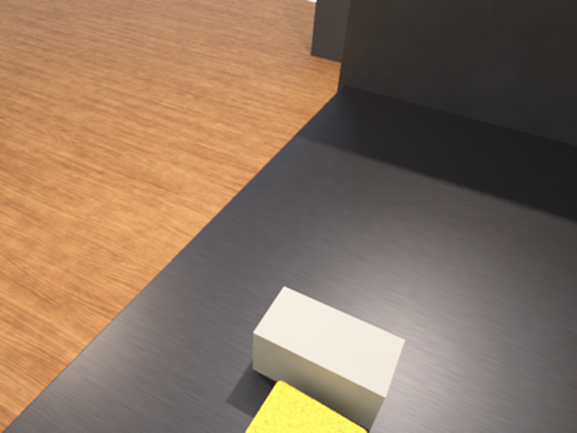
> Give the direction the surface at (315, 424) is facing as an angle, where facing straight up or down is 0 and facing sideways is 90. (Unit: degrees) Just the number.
0
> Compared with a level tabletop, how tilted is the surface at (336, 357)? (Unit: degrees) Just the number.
0
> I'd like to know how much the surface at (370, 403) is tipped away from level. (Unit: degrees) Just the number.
90
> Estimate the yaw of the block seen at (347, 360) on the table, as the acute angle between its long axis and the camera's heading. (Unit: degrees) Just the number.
66
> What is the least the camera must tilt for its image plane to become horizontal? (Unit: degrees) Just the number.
49
